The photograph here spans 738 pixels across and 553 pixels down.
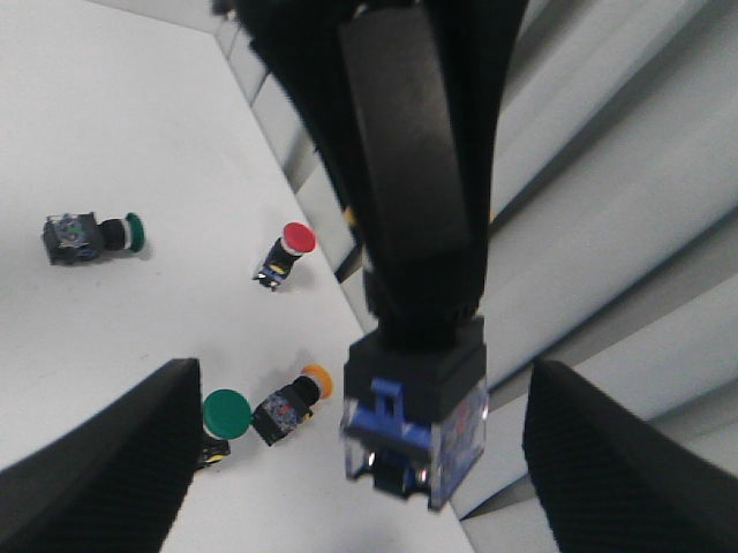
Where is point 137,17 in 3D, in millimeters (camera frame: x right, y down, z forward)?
(-311, -336, 783)

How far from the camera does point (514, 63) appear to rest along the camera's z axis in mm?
515

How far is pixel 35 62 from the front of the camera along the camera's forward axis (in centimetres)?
62.8

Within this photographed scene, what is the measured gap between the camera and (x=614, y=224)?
434 mm

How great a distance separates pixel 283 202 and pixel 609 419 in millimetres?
668

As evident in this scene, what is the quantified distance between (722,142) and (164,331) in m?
0.47

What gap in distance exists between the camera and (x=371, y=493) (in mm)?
554

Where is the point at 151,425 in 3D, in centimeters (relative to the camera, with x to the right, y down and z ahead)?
(-3.3, 2.5, 9.0)

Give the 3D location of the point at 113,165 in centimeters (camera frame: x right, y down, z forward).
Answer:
(-26.7, -10.4, 60.6)

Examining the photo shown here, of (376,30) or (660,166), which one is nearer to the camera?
(376,30)

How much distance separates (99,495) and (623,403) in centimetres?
44.8

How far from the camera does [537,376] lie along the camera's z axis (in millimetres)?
110

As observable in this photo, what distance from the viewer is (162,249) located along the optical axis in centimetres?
57.7

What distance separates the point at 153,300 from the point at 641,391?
0.42 m

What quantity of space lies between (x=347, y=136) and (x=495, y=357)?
0.45m

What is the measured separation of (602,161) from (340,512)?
0.38 m

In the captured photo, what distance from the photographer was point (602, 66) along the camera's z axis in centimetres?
43.6

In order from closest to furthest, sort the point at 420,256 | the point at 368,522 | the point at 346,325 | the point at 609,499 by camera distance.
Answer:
the point at 609,499
the point at 420,256
the point at 368,522
the point at 346,325

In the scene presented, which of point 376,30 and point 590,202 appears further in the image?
point 590,202

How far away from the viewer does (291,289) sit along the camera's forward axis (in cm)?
64.9

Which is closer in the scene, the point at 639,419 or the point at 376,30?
the point at 639,419

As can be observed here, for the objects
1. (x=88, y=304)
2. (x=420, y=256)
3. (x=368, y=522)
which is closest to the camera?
(x=420, y=256)

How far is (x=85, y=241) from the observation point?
1.619 ft
